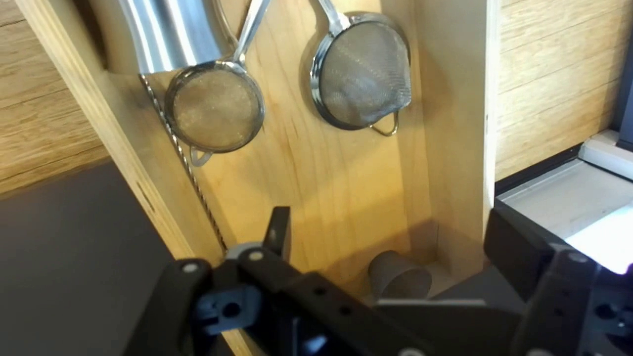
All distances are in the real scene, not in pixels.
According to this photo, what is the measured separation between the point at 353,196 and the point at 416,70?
140mm

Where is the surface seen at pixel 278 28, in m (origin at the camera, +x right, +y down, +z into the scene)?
(-0.032, -0.118, 0.283)

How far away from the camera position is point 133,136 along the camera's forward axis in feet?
0.699

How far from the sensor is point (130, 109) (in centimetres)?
23.3

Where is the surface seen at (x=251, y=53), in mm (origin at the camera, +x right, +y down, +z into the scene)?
(-53, -99, 284)

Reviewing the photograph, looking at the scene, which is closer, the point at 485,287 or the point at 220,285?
the point at 220,285

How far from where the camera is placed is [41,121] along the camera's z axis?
76.3 cm

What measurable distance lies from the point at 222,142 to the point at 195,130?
2.4 cm

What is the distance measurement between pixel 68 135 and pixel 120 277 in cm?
51.6

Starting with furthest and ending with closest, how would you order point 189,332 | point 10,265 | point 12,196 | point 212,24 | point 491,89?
point 12,196 > point 10,265 > point 491,89 > point 212,24 > point 189,332

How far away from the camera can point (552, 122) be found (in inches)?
53.83

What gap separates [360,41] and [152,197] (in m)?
0.198

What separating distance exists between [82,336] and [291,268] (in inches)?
14.87

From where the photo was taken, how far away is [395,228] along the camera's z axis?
17.09 inches

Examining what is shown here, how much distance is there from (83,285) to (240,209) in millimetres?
253

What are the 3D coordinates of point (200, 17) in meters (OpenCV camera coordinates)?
(-0.066, -0.090, 0.202)

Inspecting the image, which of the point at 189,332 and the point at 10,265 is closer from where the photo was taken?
the point at 189,332

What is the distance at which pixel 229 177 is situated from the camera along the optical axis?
32.5 centimetres

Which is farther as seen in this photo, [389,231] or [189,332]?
[389,231]

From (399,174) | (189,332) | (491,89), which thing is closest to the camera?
(189,332)

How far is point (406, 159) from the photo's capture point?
0.392m

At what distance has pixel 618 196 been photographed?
131.6cm

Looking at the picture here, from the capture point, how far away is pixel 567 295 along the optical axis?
0.294 feet
